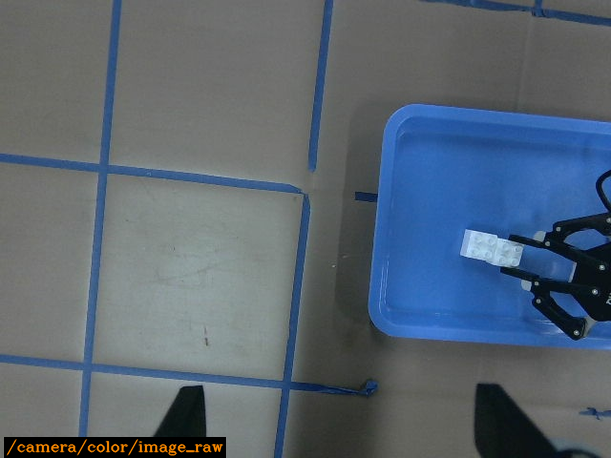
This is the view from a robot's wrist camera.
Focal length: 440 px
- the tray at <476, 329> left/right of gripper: right
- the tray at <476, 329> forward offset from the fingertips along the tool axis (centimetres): 35.3
